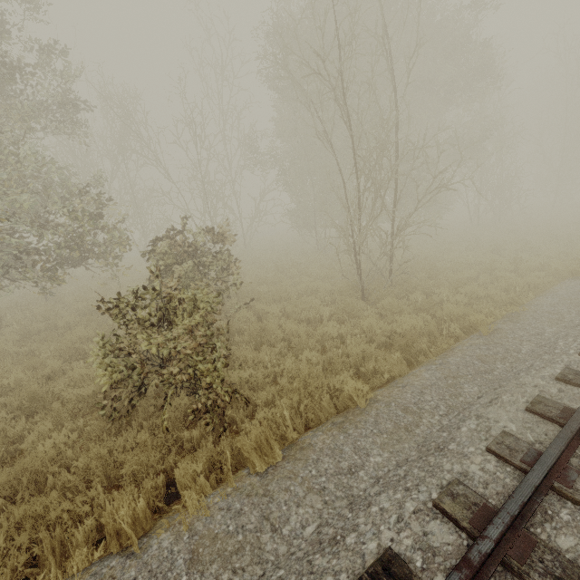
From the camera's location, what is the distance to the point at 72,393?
551cm

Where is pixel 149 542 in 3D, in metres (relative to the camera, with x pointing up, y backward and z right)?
(-2.49, -2.86, -1.39)

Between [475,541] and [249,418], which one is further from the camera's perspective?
[249,418]

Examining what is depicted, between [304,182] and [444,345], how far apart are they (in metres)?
15.0

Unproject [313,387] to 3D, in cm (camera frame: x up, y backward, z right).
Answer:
(-160, -477, 38)

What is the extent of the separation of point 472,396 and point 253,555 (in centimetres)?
351

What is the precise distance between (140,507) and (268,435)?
153cm

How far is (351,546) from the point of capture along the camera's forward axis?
2465mm

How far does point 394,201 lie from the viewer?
9594 mm

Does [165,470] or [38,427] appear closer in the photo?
[165,470]

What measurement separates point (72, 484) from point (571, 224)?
25167 mm

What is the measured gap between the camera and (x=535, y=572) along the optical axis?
2117mm

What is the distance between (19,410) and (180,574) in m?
5.09

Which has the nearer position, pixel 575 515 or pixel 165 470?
pixel 575 515

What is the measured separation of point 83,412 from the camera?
5.68 metres

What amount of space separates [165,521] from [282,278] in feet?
31.6

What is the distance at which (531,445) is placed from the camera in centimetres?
312

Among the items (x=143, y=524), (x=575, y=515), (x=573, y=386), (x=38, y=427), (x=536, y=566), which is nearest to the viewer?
(x=536, y=566)

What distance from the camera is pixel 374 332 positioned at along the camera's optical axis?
7.23 m

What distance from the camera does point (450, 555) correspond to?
2.32 metres

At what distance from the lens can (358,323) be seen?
771 cm

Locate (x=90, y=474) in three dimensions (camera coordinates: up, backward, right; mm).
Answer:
(-2621, -4121, -2840)

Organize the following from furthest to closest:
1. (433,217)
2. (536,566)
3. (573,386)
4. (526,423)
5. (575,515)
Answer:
(433,217) → (573,386) → (526,423) → (575,515) → (536,566)
